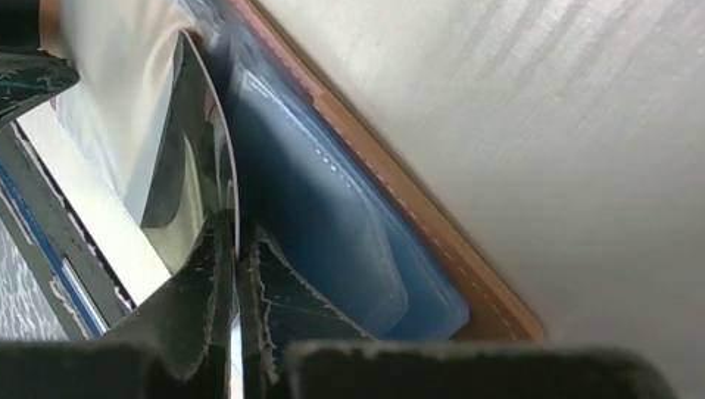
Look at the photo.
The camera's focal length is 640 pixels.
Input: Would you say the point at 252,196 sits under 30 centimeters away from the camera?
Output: yes
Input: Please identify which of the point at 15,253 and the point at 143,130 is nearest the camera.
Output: the point at 143,130
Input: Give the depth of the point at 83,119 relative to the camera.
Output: 19.6 centimeters
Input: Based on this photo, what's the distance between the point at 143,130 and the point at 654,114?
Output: 12.3 centimeters
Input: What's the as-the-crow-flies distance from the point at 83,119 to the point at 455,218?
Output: 13.7 centimeters
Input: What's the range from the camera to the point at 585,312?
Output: 10.1 centimeters
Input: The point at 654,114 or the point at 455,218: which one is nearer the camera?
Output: the point at 654,114
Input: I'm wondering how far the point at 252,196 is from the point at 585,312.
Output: 6.9 centimeters
